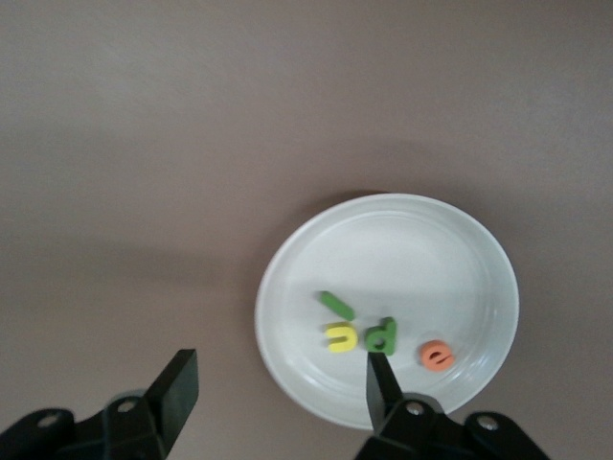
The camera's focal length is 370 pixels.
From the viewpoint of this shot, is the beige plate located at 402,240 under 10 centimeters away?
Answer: no
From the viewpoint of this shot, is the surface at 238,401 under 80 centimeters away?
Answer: yes
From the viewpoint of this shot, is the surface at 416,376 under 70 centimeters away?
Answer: yes
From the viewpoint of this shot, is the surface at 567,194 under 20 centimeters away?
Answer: no
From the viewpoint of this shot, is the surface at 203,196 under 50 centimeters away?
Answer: yes
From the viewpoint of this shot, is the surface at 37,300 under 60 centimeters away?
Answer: yes
